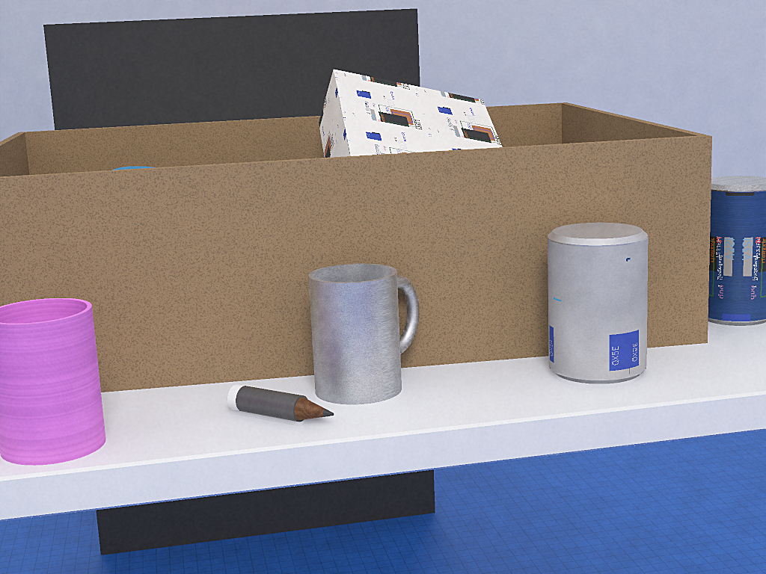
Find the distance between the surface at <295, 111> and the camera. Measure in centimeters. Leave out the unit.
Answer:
240.2
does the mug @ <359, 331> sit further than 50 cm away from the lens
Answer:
yes
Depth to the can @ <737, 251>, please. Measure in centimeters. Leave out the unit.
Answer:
97.1
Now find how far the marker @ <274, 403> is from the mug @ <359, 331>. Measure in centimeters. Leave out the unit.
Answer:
8.0
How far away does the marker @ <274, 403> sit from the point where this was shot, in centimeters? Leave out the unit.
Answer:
80.1
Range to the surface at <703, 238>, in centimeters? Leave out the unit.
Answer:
92.2
